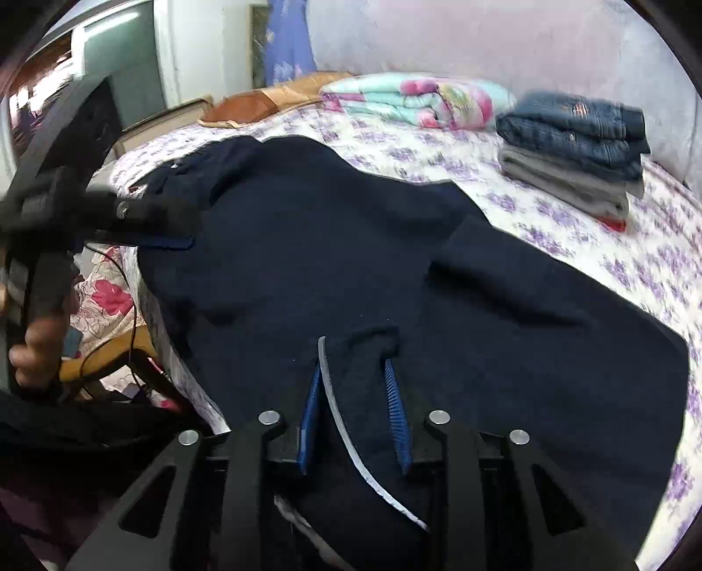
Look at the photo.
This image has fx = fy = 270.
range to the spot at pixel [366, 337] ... 11.9 centimetres
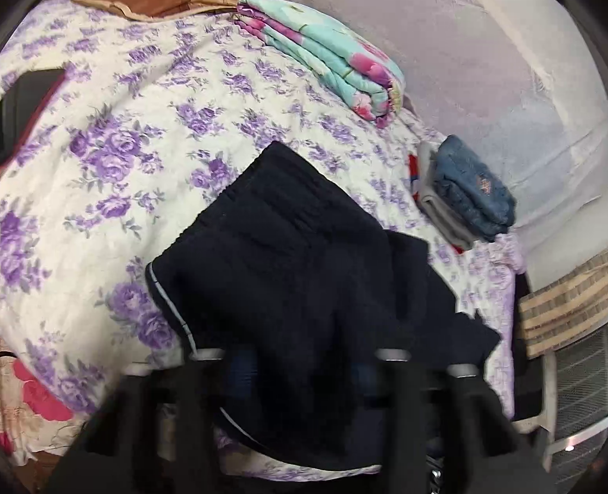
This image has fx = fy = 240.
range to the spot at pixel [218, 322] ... 10.9 centimetres
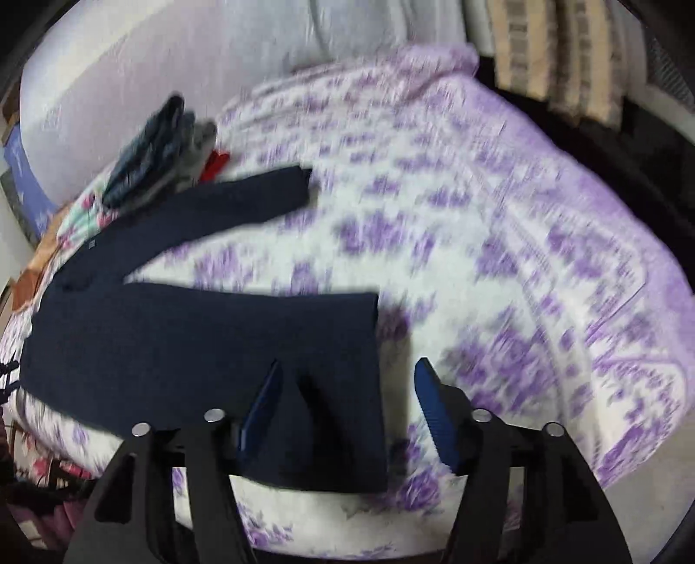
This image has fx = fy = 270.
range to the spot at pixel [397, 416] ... 13.6 centimetres
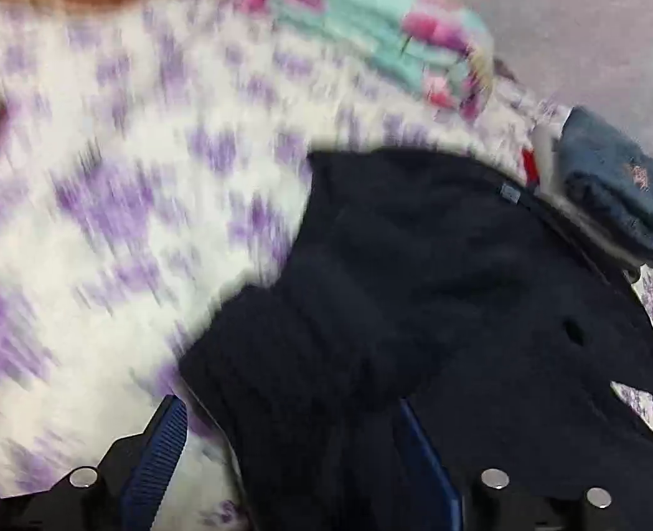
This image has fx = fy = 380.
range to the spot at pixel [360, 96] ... 39.9 centimetres
